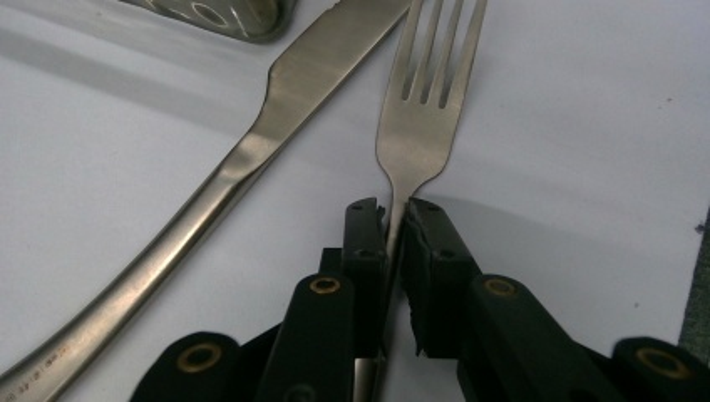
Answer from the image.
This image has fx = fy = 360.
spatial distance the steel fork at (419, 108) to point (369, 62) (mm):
22
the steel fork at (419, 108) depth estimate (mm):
110
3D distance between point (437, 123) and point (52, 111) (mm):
124
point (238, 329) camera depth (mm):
110
